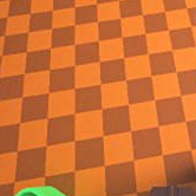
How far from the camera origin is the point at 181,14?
0.949 ft

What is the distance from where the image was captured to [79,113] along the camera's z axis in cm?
29.1

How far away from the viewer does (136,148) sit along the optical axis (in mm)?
257

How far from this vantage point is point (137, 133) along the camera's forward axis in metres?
0.261

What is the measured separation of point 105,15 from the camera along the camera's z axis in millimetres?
325

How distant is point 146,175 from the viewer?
24.5 centimetres
